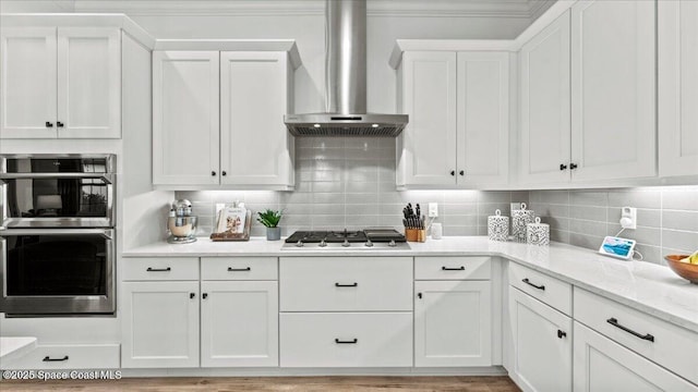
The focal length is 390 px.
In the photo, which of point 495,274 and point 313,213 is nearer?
point 495,274

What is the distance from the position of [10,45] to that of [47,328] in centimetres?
179

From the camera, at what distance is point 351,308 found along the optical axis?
2480 millimetres

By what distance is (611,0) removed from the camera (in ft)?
6.02

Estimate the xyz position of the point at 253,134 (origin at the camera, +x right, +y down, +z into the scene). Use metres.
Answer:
(-0.69, -0.44, 2.77)

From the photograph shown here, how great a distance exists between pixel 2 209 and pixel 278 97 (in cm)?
184

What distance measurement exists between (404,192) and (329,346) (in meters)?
1.35

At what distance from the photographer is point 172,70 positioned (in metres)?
2.75

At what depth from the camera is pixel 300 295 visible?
2473 millimetres

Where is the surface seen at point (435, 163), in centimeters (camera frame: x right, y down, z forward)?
(63, -23, 282)

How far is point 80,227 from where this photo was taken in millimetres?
2400

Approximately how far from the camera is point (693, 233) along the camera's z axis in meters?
1.81

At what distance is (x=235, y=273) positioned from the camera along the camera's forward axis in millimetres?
2465

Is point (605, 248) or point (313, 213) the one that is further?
point (313, 213)

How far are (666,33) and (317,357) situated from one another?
2426 millimetres

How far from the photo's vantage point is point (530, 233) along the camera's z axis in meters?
2.73

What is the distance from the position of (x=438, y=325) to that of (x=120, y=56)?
2659 mm

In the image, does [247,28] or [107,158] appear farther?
[247,28]

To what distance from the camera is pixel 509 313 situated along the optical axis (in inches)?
93.9

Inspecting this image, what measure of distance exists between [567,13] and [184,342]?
3.02m

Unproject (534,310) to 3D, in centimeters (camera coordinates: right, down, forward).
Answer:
(99, 61, 206)
